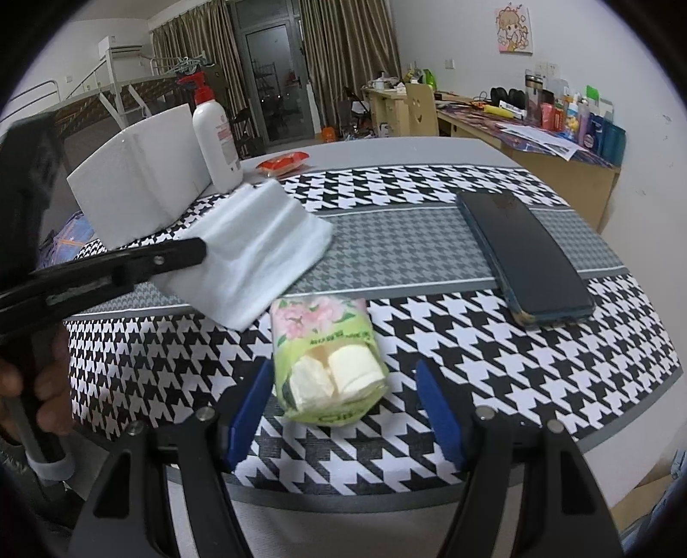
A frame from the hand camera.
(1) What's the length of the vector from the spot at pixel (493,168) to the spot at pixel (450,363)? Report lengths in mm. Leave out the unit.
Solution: 336
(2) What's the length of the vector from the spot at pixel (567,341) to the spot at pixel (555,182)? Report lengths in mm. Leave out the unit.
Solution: 655
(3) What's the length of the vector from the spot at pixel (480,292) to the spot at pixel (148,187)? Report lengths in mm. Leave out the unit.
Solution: 380
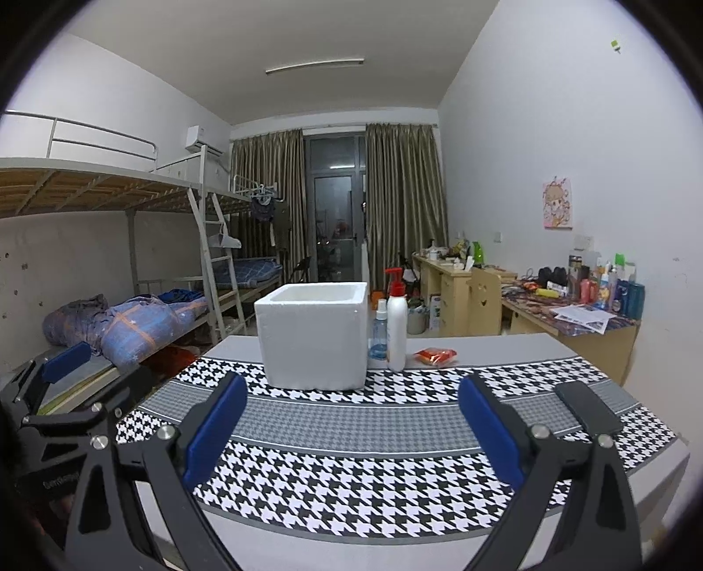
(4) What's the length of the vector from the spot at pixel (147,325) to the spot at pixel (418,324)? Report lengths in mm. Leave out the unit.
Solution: 2370
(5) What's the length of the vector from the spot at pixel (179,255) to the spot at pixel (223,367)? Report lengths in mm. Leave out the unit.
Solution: 2950
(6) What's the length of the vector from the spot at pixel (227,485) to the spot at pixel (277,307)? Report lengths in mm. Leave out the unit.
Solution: 275
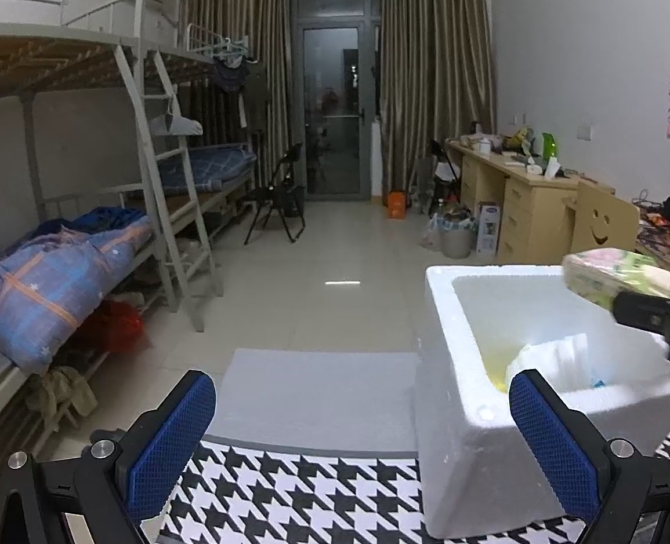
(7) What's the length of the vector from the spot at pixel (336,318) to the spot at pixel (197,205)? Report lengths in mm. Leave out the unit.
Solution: 981
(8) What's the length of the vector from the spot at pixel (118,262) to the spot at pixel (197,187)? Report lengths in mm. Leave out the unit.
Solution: 1535
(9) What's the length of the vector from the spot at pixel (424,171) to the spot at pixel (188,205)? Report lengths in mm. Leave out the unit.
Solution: 2189
